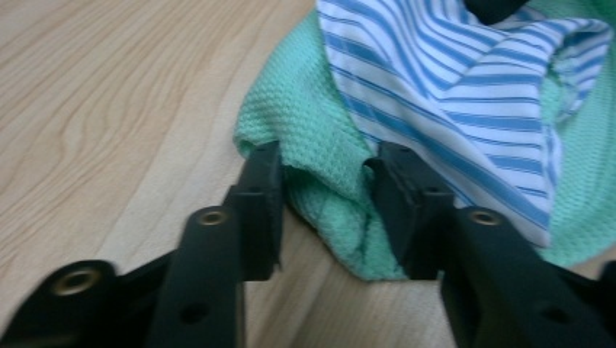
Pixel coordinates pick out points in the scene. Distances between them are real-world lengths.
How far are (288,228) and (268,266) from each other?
2.6 centimetres

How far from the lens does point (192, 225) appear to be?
0.067 meters

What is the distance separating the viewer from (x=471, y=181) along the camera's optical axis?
95 mm

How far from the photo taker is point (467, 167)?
0.310 feet

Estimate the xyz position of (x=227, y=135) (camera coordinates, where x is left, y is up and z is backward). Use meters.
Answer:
(0.031, 0.015, -0.122)

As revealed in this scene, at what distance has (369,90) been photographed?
0.339ft

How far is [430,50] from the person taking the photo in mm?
129

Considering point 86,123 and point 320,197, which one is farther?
point 86,123

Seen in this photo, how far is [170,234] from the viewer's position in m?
0.103

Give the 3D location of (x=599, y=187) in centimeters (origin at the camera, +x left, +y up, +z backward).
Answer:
(-9.7, -0.4, -10.4)

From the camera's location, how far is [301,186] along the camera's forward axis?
0.312 feet

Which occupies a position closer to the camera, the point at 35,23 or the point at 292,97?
the point at 292,97

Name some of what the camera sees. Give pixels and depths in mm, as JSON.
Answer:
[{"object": "striped cloth", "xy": [451, 87], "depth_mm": 122}, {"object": "green cloth", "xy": [304, 123], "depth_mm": 95}]

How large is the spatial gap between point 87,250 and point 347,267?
0.083m

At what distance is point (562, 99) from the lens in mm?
123

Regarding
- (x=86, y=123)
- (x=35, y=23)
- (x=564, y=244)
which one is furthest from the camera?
(x=35, y=23)

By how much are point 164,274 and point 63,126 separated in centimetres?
9.5

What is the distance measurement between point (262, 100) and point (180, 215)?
0.047 m
